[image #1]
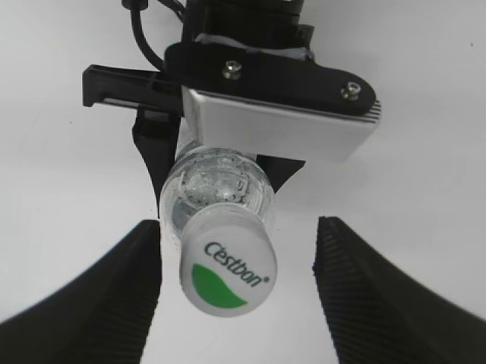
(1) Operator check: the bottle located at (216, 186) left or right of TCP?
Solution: left
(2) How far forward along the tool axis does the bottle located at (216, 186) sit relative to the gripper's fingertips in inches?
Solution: 2.1
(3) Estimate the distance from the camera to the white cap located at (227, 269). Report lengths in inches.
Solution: 4.5
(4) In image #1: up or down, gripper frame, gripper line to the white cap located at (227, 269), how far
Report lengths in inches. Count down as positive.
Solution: +0.1
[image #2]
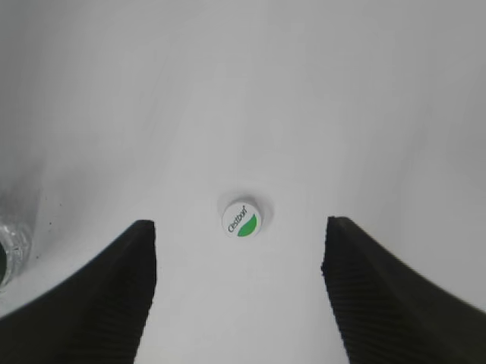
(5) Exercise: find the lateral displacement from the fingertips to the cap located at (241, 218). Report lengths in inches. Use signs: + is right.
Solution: +0.1
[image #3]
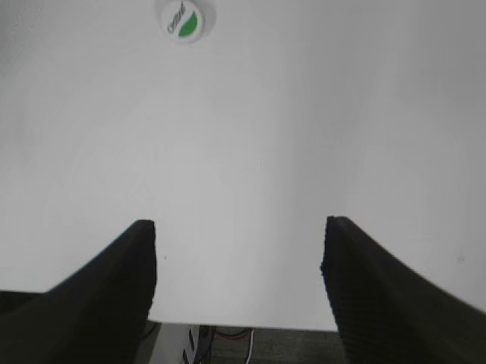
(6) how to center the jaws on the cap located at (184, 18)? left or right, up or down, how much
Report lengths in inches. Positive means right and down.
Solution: (-1.6, -2.3)
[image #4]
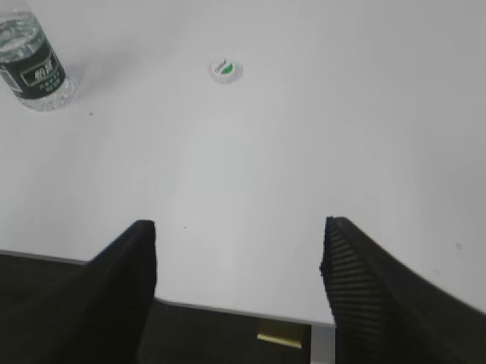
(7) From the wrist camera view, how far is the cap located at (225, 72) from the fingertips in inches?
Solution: 12.3
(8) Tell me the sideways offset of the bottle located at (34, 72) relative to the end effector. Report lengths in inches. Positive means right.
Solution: -7.5
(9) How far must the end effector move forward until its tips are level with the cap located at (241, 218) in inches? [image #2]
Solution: 6.3
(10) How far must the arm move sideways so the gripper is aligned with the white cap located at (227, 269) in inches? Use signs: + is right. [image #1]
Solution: -0.2
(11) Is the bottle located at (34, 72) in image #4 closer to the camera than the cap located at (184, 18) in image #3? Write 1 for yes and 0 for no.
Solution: 0
